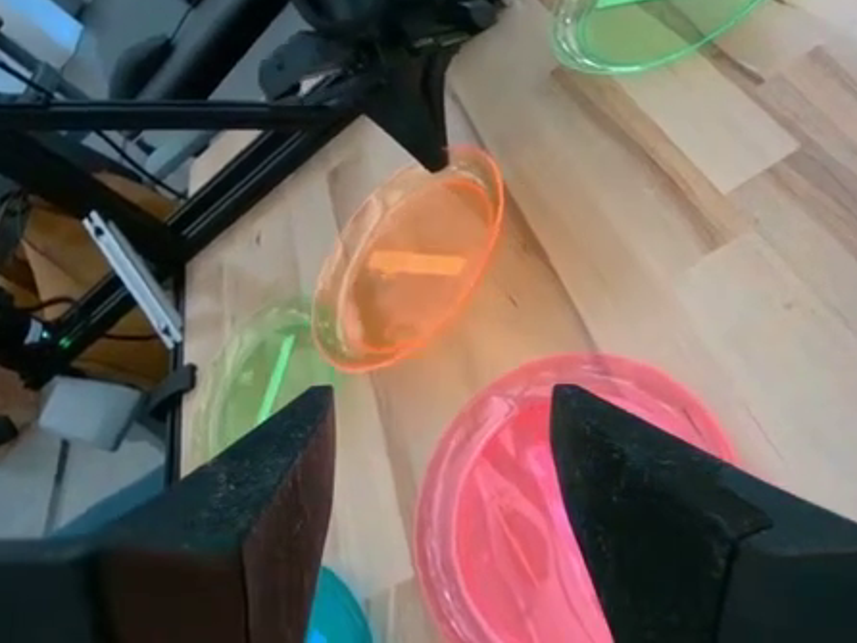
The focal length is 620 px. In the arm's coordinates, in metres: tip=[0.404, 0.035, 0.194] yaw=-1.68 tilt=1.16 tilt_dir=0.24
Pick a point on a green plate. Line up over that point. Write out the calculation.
Green plate: pixel (650, 2)
Where the gripper would land: (743, 613)
Gap right in the picture ≈ 0.067 m (as if seen from straight overhead; perspective puts the point's pixel left of the landing spot)
Gap up in the picture ≈ 0.364 m
Picture right, in the arm's axes = (cos(yaw), sin(yaw)) = (cos(-1.68), sin(-1.68)) = (-0.109, -0.994)
Picture up, in the arm's axes = (-sin(yaw), cos(yaw)) = (0.994, -0.109)
Move = gap right × picture right + gap up × picture up = 0.067 × (-0.109, -0.994) + 0.364 × (0.994, -0.109) = (0.355, -0.106) m
Goal = tip + move = (0.404, 0.035) + (0.355, -0.106) = (0.759, -0.071) m
Length of the move = √(0.355² + (-0.106)²) = 0.370 m
Already lined up (within 0.02 m)? 0.370 ≥ 0.02, so no
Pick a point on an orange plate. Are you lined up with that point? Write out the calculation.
Orange plate: pixel (402, 271)
Where the gripper would land: (743, 613)
Gap right in the picture ≈ -0.146 m
Gap up in the picture ≈ 0.240 m
Picture right, in the arm's axes = (cos(yaw), sin(yaw)) = (cos(-1.68), sin(-1.68)) = (-0.109, -0.994)
Picture up, in the arm's axes = (-sin(yaw), cos(yaw)) = (0.994, -0.109)
Move = gap right × picture right + gap up × picture up = -0.146 × (-0.109, -0.994) + 0.240 × (0.994, -0.109) = (0.254, 0.119) m
Goal = tip + move = (0.404, 0.035) + (0.254, 0.119) = (0.658, 0.154) m
Length of the move = √(0.254² + 0.119²) = 0.280 m
Lined up (within 0.02 m)? 0.280 ≥ 0.02, so no
